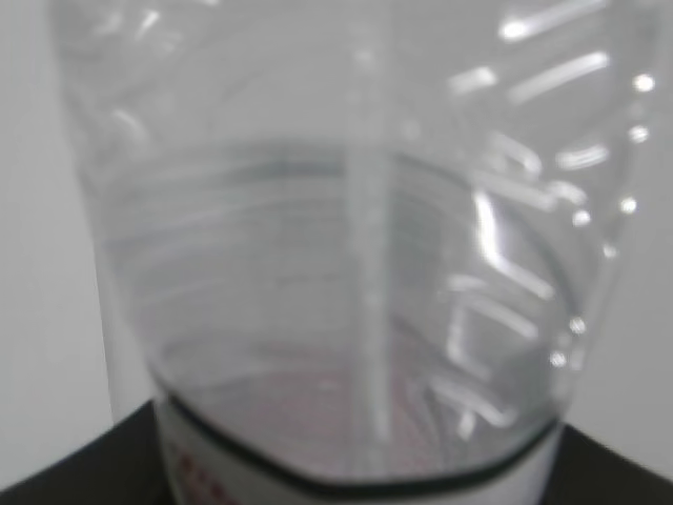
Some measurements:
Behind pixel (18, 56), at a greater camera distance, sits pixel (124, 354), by 14 centimetres.
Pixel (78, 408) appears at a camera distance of 44 centimetres.
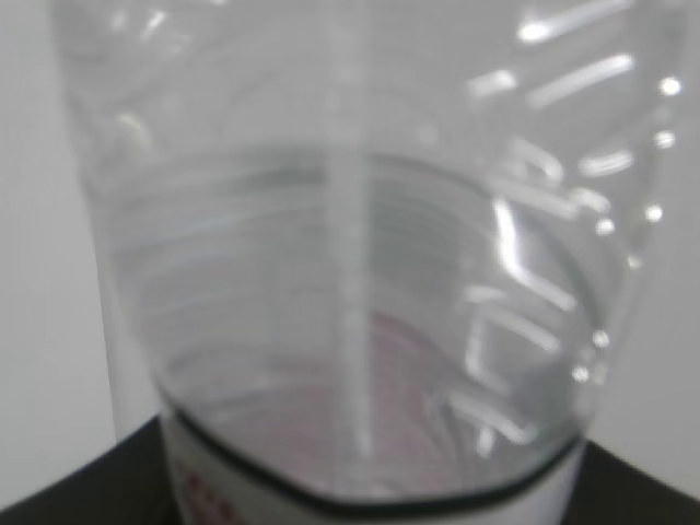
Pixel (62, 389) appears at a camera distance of 41 centimetres.
